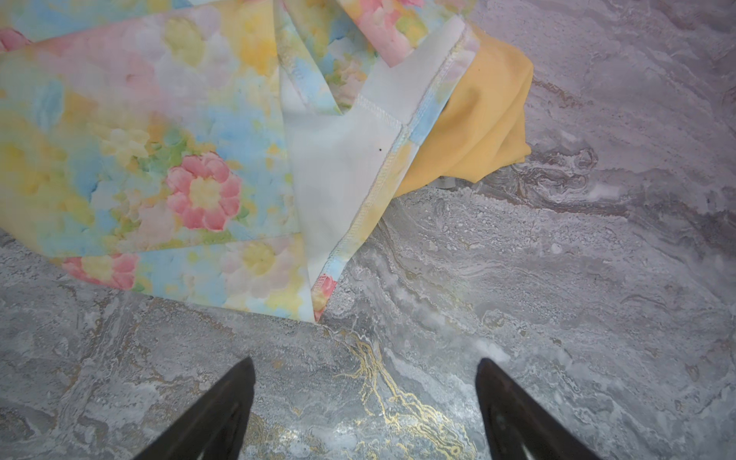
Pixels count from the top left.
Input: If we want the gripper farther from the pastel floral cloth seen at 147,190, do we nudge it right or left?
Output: Right
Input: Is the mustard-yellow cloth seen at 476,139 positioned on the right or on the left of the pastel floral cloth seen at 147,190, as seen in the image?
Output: Right
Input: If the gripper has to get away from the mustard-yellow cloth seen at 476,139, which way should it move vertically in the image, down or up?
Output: Down
